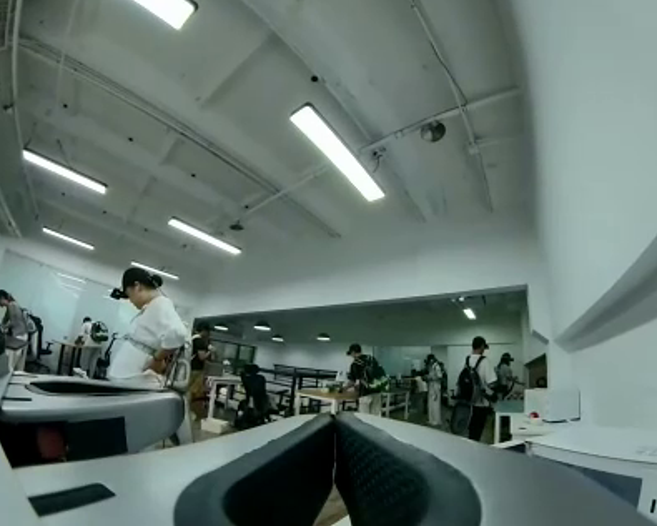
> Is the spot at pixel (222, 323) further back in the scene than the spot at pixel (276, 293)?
Yes
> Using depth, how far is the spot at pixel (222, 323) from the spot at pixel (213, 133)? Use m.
4.66 metres
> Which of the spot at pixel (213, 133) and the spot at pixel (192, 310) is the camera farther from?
The spot at pixel (192, 310)
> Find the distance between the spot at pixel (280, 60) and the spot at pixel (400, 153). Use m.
1.35 metres
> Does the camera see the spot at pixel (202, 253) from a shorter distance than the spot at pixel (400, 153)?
No
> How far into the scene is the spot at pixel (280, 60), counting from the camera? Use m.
1.78 metres
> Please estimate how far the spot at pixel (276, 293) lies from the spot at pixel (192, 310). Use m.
2.93 metres
